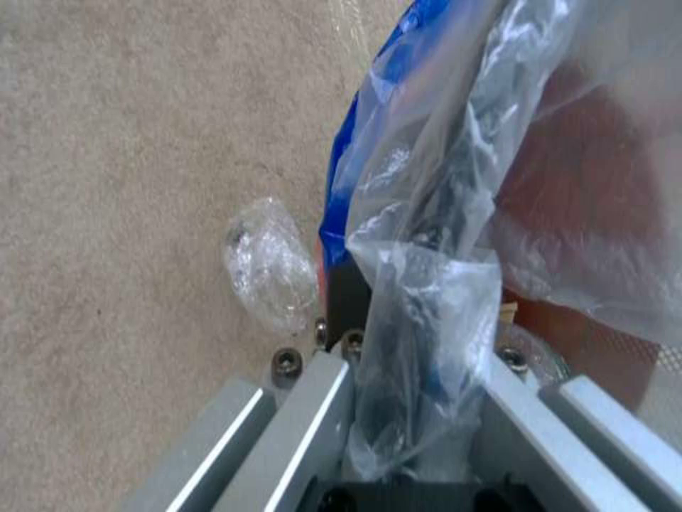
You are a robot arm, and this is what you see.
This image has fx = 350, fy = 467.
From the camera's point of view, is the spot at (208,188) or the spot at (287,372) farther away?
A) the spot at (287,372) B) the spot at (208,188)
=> B
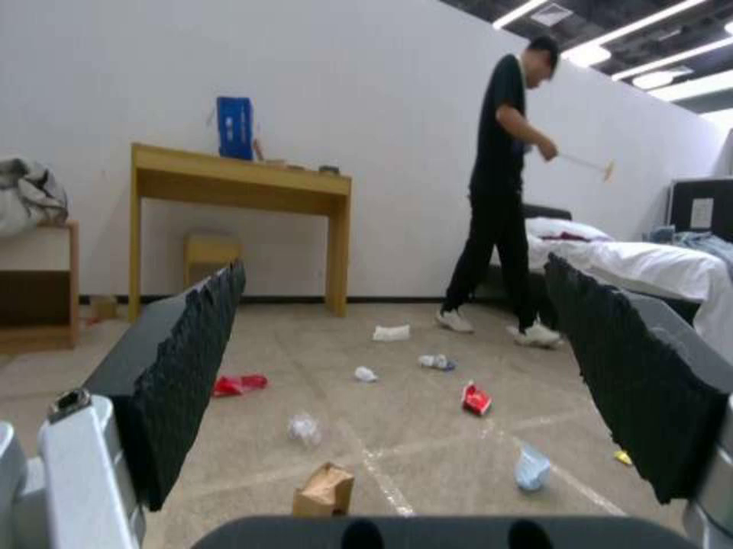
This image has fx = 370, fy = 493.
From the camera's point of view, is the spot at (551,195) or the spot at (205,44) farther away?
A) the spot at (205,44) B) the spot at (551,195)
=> B
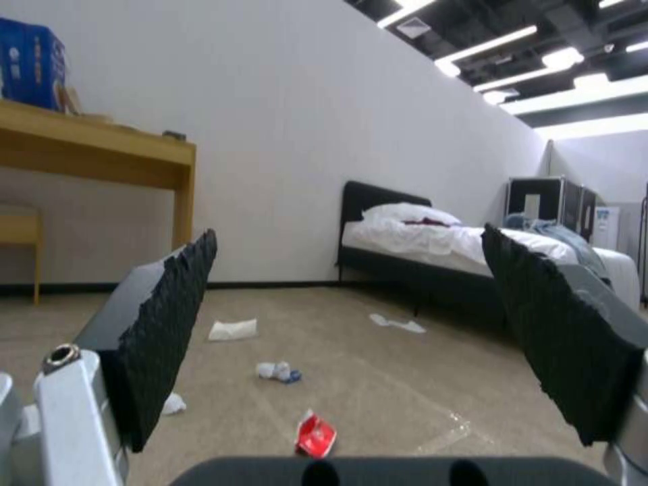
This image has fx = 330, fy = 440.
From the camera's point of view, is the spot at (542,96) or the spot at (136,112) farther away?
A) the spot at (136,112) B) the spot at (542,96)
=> B
